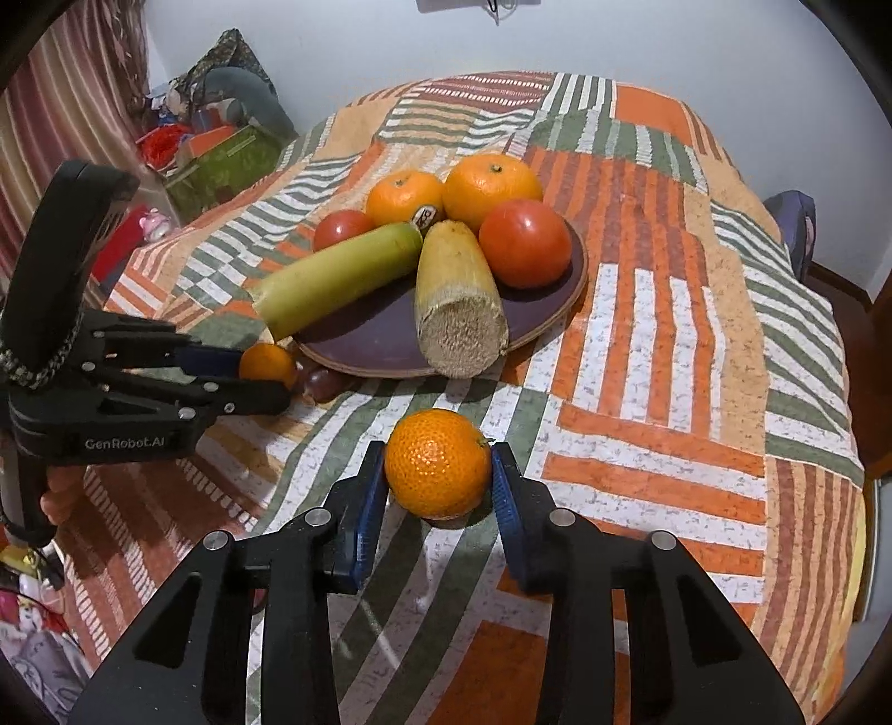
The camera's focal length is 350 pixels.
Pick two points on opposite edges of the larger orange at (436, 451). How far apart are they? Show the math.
Actual size ≈ 3.5 cm
Opposite edges: (432, 409), (443, 519)
Apparent size = sqrt((443 - 432)^2 + (519 - 409)^2) = 111 px
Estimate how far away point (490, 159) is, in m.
0.193
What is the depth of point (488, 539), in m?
0.114
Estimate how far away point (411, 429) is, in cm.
10.8
